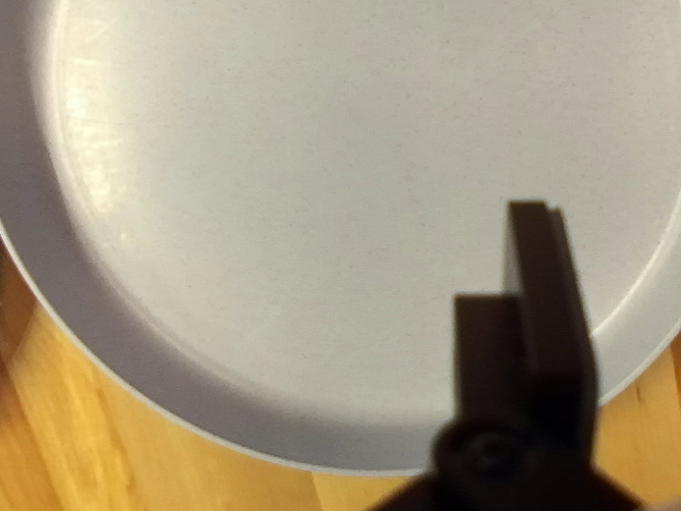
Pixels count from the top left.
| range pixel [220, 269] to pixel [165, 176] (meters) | 0.04 |
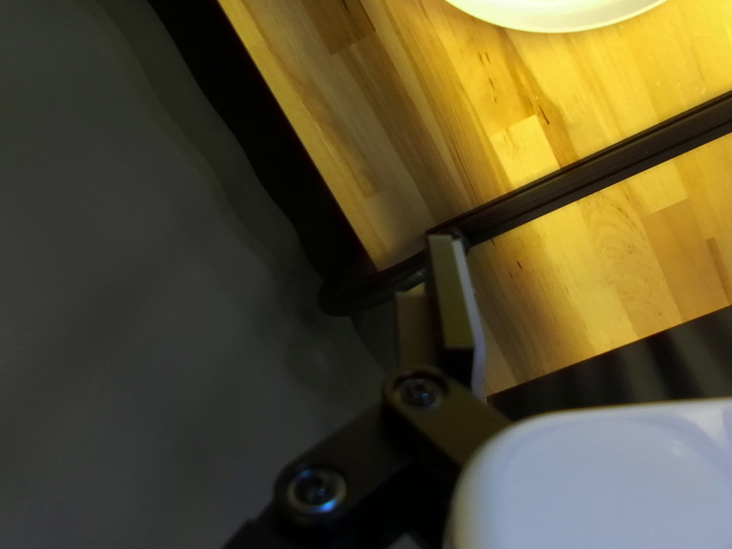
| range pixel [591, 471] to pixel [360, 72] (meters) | 0.42 |
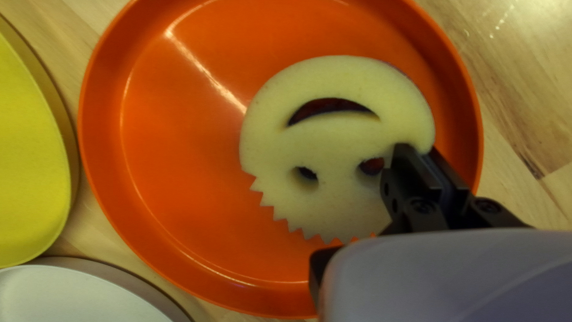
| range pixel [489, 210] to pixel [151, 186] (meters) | 0.22 |
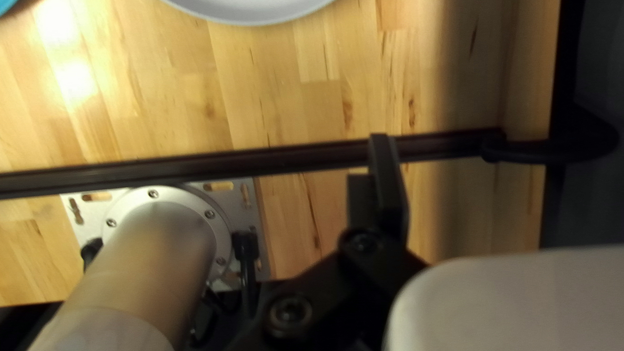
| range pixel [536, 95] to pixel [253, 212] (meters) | 0.29 |
